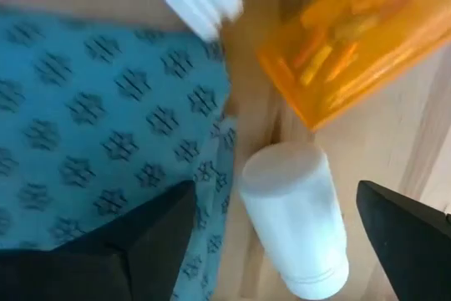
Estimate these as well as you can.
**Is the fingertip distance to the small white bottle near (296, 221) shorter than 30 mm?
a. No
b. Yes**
b. Yes

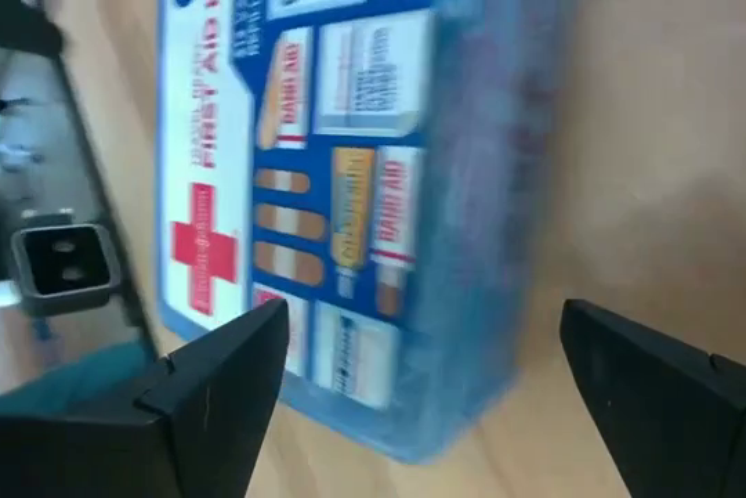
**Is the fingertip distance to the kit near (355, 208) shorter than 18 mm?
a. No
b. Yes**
a. No

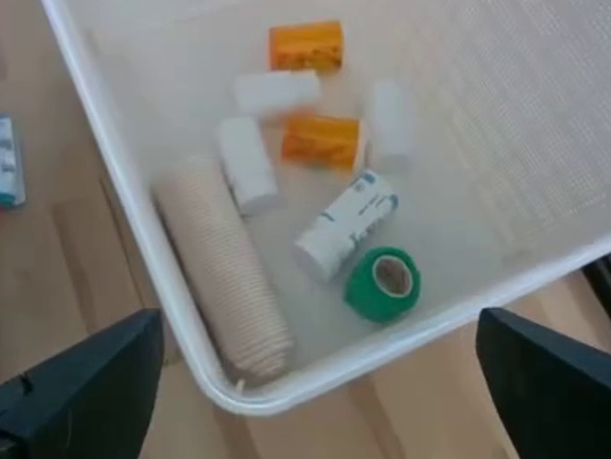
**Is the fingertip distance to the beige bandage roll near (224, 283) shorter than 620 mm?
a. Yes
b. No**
a. Yes

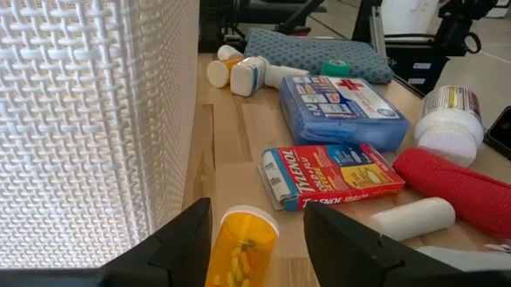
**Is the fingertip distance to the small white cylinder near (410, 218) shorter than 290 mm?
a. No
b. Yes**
b. Yes

